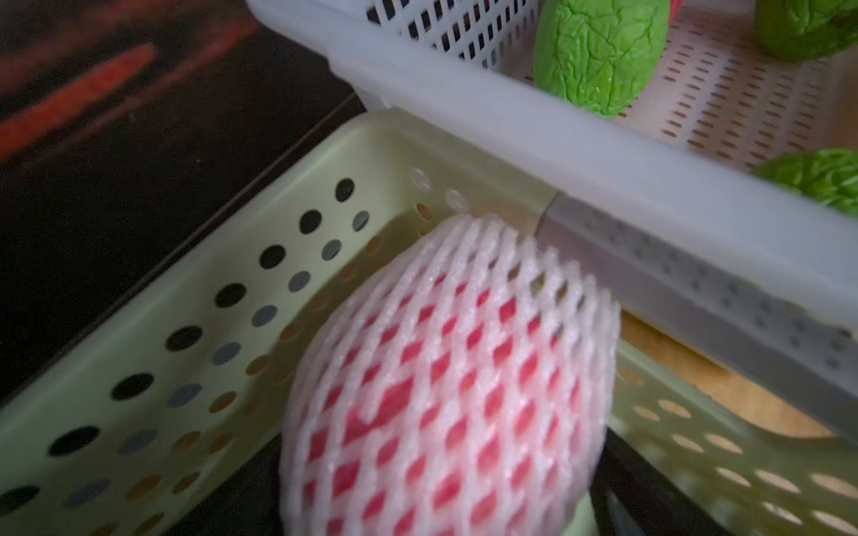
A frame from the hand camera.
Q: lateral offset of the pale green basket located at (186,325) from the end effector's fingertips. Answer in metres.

0.065 m to the left

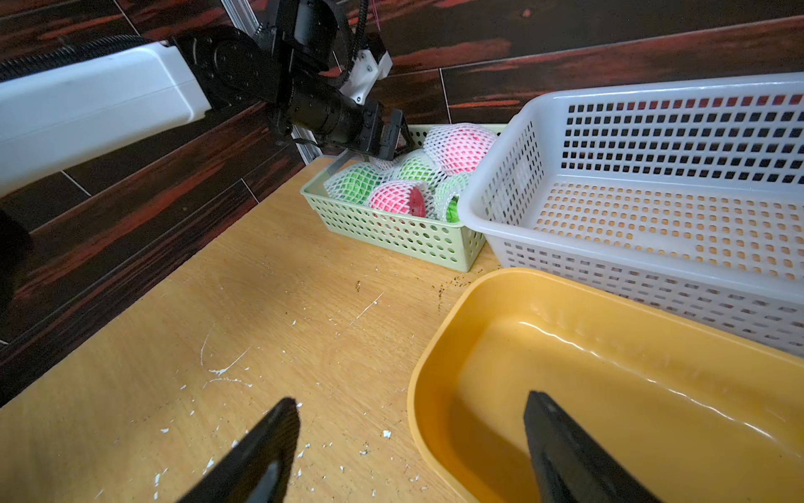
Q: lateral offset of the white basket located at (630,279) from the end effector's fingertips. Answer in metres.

0.170 m to the right

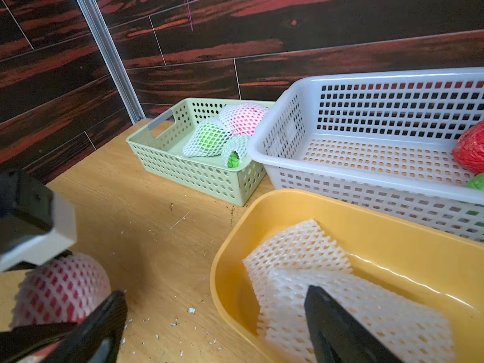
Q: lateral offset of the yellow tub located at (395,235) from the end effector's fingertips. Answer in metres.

0.182 m to the right

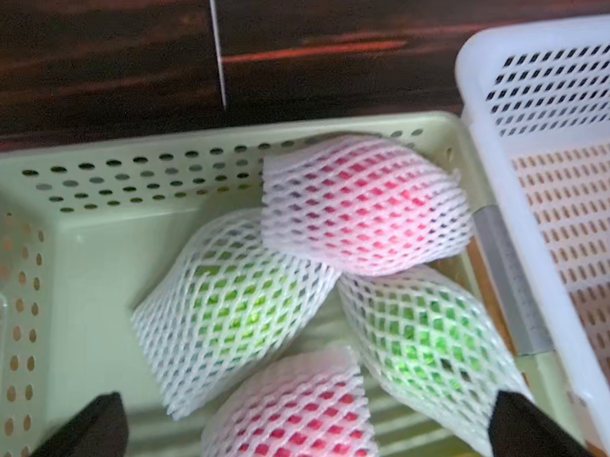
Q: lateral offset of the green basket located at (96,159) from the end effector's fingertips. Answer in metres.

0.115 m to the left

